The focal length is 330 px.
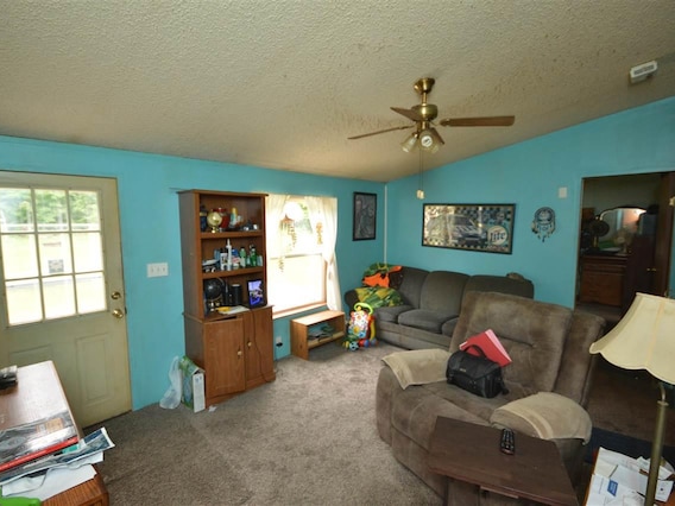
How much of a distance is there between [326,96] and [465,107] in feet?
4.10

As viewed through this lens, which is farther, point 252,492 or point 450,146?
point 450,146

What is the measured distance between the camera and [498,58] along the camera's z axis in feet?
6.82

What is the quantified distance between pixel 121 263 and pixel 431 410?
2.64 meters

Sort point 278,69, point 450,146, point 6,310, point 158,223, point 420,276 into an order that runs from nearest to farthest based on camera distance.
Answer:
point 278,69
point 6,310
point 158,223
point 450,146
point 420,276

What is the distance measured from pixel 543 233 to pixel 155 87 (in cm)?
413

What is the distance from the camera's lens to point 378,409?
97.5 inches

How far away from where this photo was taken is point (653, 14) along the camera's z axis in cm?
182

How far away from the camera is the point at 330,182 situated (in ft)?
14.8

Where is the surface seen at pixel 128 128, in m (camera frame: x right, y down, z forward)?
(-1.49, -0.89, 2.34)

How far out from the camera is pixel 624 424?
2740 mm

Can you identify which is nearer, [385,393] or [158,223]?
[385,393]

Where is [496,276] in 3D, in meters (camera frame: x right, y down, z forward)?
(2.03, 0.30, 4.26)

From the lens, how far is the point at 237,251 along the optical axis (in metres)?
3.43

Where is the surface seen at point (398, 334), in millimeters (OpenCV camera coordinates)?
(790, 1054, 4297)

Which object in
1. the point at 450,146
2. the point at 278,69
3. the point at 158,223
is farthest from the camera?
the point at 450,146

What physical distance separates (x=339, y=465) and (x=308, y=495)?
0.32 m

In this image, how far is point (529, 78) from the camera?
239 centimetres

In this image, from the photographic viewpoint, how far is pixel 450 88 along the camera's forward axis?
94.7 inches

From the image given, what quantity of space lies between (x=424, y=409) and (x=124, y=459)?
2.12 metres

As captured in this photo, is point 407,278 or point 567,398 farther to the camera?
point 407,278

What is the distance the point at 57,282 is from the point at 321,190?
289 centimetres

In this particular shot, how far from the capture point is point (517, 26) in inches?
70.0
